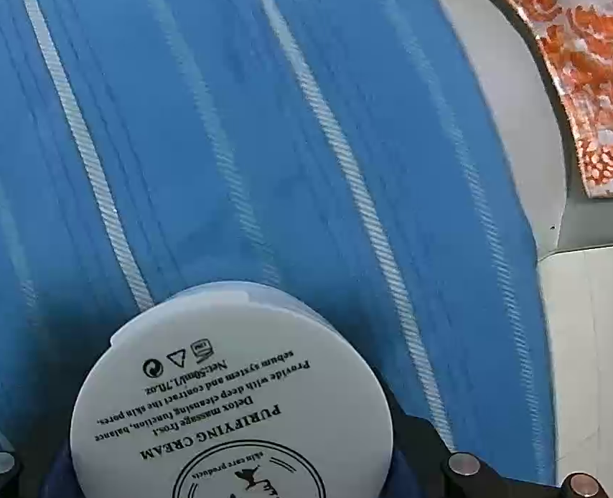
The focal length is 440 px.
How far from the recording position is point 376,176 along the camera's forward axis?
125mm

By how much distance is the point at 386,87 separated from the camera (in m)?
0.125

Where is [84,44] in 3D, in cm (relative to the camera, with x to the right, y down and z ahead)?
(-6.3, -6.2, 10.9)

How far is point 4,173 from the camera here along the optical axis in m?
0.106

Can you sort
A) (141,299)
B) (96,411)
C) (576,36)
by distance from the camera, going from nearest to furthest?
(96,411)
(141,299)
(576,36)

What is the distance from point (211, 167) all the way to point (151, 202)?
0.062 ft

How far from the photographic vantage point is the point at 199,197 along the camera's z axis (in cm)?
11.7

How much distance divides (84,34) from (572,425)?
1.267m

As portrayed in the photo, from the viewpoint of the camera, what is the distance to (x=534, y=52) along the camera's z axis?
0.456m

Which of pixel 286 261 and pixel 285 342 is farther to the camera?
pixel 286 261

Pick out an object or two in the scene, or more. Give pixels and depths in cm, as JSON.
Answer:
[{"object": "white purifying cream jar", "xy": [231, 427], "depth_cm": 8.0}]

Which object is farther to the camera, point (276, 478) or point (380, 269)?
point (380, 269)

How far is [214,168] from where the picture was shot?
11.7cm

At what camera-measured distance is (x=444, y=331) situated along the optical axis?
130 millimetres

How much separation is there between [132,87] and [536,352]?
156mm

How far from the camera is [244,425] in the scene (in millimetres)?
80

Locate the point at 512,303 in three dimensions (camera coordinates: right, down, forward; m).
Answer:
(0.069, 0.017, 0.135)

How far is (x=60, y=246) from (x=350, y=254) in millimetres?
82
